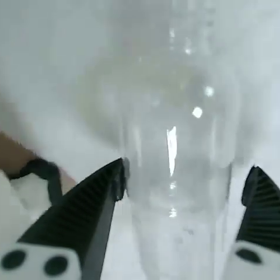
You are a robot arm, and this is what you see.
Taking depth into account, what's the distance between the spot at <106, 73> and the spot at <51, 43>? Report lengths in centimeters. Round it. ~3 cm
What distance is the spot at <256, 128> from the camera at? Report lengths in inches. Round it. ~5 in
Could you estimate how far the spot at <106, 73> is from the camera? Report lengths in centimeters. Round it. ~14 cm
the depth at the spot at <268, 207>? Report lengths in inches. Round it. ~4 in
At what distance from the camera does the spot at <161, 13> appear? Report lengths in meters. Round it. ~0.12 m
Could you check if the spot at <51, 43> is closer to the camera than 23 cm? yes
